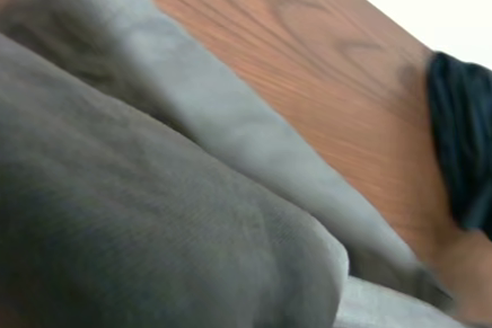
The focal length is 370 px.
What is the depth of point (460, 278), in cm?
48.6
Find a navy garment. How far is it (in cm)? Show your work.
Location: (488, 118)
Endpoints: (485, 67), (490, 238)
Apparent size = sqrt((490 - 485)^2 + (238 - 67)^2) = 171 px
Actual size ≈ 23.8 cm
Depth = focal length * actual size / apparent size = 370 * 23.8 / 171 = 51.5 cm
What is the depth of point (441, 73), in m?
0.535
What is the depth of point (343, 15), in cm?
44.7
